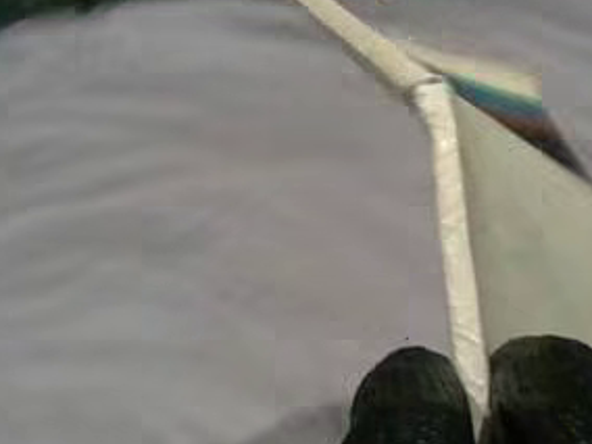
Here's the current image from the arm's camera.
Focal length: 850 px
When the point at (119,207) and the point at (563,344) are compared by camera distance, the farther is the point at (119,207).
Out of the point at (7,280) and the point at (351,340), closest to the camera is the point at (351,340).
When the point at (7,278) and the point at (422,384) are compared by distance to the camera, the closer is the point at (422,384).
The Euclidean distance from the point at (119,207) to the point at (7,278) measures 0.092 m.
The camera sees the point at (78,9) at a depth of 0.917 m.
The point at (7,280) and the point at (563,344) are 0.551 m apart.
